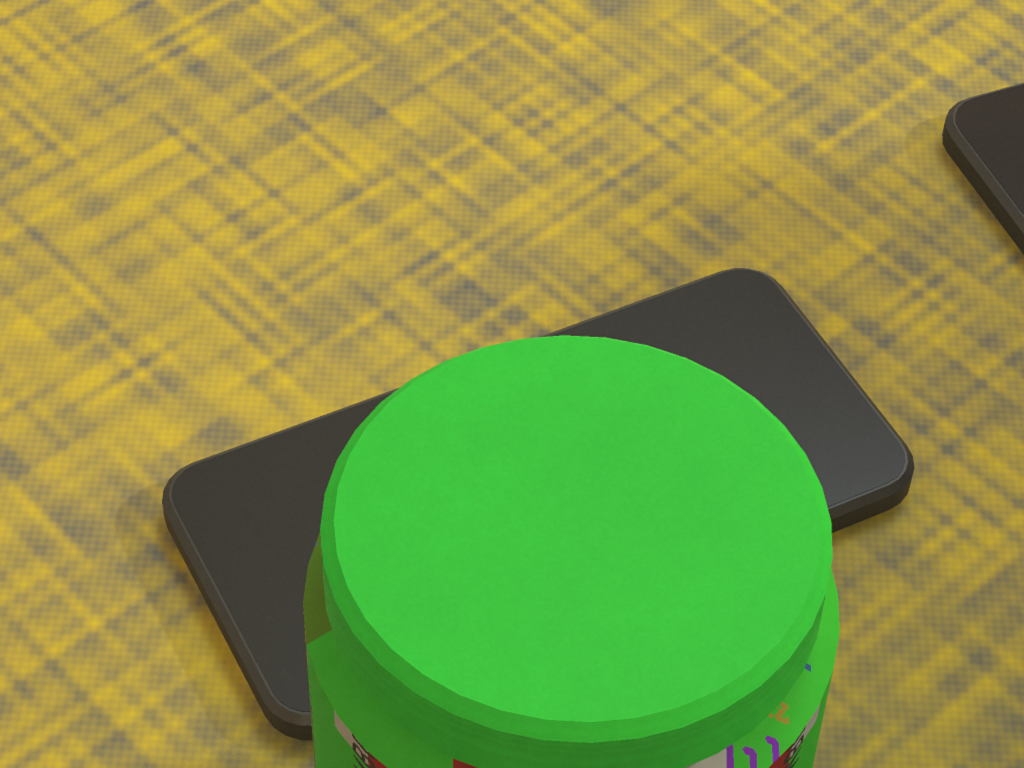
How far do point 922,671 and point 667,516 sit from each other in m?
0.138

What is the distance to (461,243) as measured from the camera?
548 mm

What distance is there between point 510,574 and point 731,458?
39 millimetres

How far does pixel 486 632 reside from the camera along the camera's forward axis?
341mm

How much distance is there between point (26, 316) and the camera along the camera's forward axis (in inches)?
20.89

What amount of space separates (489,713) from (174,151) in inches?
10.36

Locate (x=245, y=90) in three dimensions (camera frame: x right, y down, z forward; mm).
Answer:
(-63, -69, 579)

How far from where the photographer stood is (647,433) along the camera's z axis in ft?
1.197

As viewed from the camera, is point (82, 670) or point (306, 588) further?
point (82, 670)

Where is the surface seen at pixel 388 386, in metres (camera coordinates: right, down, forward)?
(-0.026, 0.001, 0.520)

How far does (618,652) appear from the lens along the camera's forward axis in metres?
0.339

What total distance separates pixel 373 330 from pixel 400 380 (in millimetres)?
15

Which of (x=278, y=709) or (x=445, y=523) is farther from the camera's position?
(x=278, y=709)

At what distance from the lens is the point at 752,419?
1.204 feet

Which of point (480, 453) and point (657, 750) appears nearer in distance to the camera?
point (657, 750)

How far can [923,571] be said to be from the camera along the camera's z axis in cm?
49.1

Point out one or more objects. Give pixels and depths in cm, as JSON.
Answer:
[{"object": "jar", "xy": [570, 571], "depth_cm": 34.8}]

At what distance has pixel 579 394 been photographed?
0.369 metres
